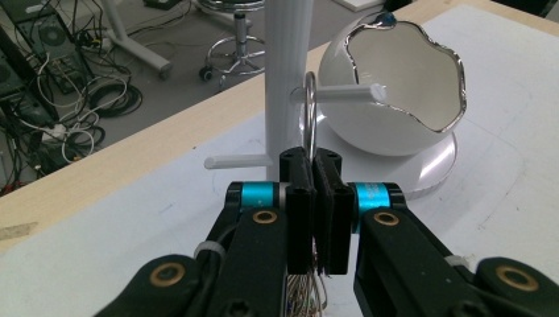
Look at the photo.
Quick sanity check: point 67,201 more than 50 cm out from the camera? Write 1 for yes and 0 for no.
0

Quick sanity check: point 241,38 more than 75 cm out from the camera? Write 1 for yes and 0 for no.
1

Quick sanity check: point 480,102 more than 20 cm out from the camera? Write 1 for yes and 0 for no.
1

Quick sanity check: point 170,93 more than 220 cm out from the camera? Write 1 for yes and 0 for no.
0

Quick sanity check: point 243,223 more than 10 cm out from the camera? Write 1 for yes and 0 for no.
0

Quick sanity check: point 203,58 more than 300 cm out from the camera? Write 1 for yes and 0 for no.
0

